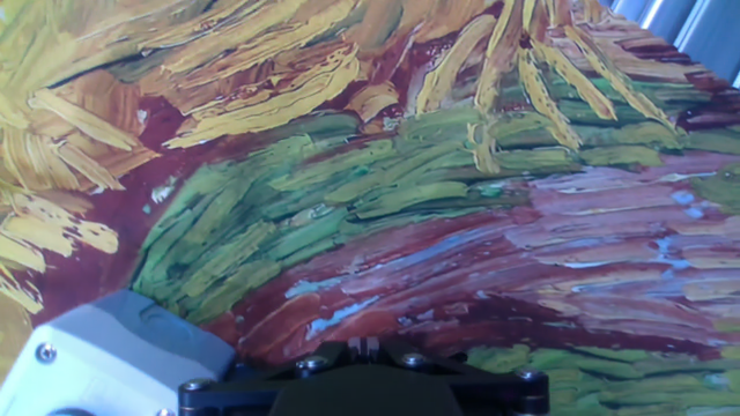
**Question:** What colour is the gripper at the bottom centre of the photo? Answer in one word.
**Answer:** Black

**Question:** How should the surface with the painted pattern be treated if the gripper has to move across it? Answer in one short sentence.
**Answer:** Move gently and avoid scraping or snagging it.

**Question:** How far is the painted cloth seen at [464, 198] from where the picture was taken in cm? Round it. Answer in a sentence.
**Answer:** That's 27 cm.

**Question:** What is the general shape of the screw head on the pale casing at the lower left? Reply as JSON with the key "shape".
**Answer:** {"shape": "round"}

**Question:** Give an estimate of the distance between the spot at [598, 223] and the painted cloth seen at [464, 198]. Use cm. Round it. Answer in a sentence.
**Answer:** It's about 7 cm.

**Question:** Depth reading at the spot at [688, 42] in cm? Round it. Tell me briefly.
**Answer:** Roughly 27 cm.

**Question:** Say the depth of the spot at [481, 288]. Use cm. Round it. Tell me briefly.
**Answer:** Roughly 27 cm.

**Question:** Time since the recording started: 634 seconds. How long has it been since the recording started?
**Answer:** 634 seconds

